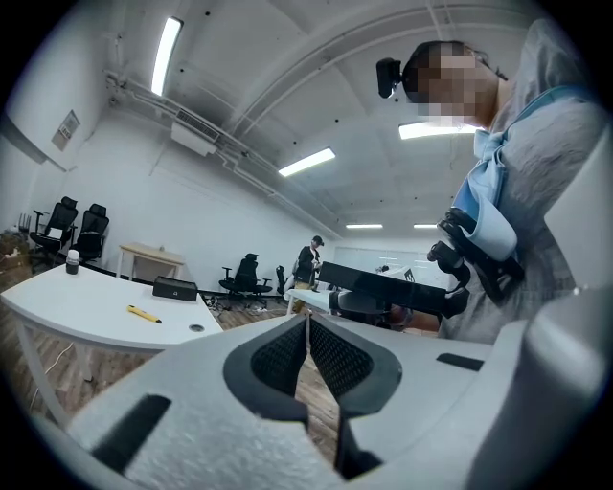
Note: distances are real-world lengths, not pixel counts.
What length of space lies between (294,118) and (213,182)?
6.954 feet

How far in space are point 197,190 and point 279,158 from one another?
2039mm

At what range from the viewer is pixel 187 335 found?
1.278ft

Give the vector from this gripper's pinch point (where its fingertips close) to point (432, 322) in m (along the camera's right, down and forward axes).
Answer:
(0.244, 0.105, 0.102)

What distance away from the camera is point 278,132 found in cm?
247.3

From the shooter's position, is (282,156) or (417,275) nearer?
(282,156)

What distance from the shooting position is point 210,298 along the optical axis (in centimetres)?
238.1

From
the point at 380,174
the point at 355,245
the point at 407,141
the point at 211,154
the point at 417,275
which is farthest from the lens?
the point at 355,245

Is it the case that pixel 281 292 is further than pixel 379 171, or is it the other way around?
pixel 281 292

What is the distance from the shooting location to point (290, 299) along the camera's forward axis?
6.804 feet

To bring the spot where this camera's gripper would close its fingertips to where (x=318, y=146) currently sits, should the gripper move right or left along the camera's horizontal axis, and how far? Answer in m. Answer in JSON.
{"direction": "right", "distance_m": 0.251}

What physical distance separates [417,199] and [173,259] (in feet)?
18.345

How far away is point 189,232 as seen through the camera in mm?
2430

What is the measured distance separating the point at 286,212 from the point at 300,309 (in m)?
2.878

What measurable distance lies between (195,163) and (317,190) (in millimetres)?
3415

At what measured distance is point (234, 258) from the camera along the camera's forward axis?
3176 mm

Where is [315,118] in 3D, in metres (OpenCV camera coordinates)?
(0.163, -2.173, 2.031)

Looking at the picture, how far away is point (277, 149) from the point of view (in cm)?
297.7

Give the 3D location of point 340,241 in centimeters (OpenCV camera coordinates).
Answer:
(142.4, -8.4, 589.4)

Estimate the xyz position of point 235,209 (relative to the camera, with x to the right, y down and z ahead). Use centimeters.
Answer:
(-165.6, -81.0, 313.3)

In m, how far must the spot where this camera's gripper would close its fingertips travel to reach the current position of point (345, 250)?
5.731

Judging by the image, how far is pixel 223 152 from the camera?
2306mm

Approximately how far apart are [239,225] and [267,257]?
1152 millimetres

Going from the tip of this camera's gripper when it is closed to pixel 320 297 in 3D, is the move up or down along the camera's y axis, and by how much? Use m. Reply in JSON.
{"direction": "down", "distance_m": 0.731}

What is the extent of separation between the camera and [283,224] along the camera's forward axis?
418.9 centimetres

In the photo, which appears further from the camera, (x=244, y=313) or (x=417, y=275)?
(x=417, y=275)

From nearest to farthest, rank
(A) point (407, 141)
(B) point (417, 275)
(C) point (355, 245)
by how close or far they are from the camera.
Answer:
(A) point (407, 141)
(B) point (417, 275)
(C) point (355, 245)
